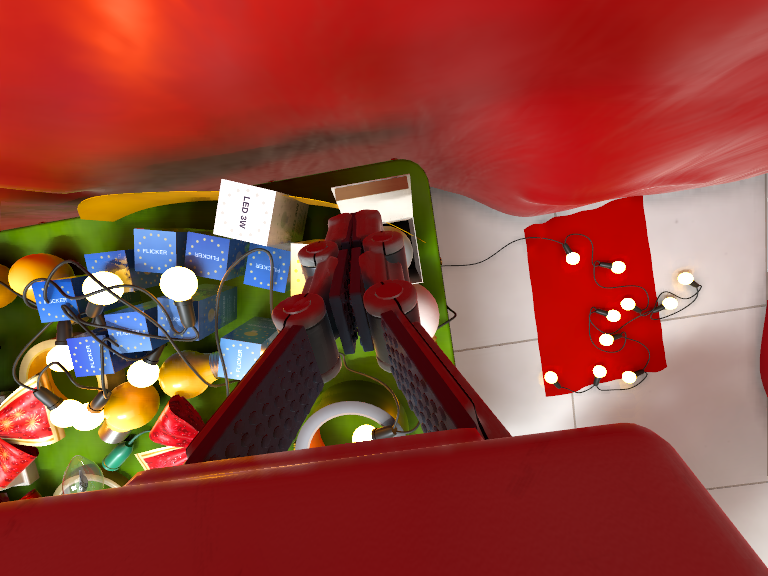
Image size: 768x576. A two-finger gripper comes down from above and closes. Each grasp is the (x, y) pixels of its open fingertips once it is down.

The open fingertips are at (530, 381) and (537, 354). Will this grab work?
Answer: No

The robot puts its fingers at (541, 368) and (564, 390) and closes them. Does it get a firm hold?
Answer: Yes

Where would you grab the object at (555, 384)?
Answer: [[548, 391], [553, 364]]

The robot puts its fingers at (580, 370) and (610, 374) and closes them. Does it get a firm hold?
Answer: Yes

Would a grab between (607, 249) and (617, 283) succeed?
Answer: Yes

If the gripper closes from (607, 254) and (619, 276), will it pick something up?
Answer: Yes

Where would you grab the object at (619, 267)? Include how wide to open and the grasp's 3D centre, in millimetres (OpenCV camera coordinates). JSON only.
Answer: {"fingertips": [[604, 253], [616, 278]], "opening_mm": 59, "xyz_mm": [453, -44, 755]}

